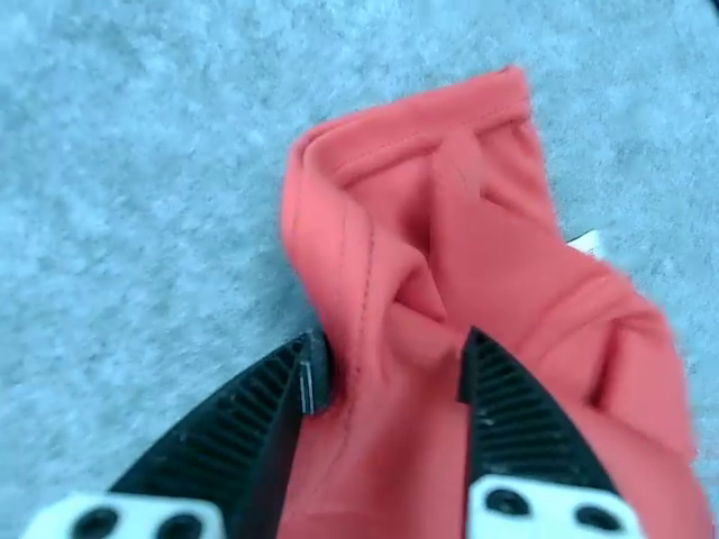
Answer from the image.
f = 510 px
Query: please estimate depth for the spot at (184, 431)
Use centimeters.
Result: Somewhere near 9.4 centimeters.
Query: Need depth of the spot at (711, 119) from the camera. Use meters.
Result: Estimated at 0.201 meters.
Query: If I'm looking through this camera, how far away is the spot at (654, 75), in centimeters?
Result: Roughly 19.2 centimeters.
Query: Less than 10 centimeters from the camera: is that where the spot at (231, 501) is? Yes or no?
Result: Yes.
